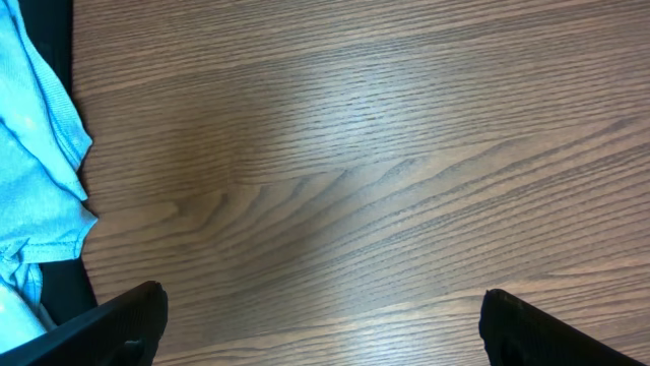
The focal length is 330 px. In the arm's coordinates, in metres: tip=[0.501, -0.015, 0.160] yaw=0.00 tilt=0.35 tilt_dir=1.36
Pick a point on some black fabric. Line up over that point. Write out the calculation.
Black fabric: at (68, 300)
Spot straight below the gripper: (309, 202)
Offset right in the image ~ -0.182 m
Offset up in the image ~ -0.074 m
Image right, in the arm's axes = (cos(yaw), sin(yaw)) = (cos(0.00), sin(0.00)) = (1.000, 0.000)
Image up, in the arm's axes = (-sin(yaw), cos(yaw)) = (0.000, 1.000)
Move = offset right * image right + offset up * image up = -0.182 * (1.000, 0.000) + (-0.074) * (0.000, 1.000) = (-0.182, -0.074) m
Goal = tip + move = (0.501, -0.015) + (-0.182, -0.074) = (0.319, -0.089) m
Length of the move = sqrt((-0.182)**2 + (-0.074)**2) = 0.196 m
Lined up before the move (within 0.02 m)? 0.196 >= 0.02, so no
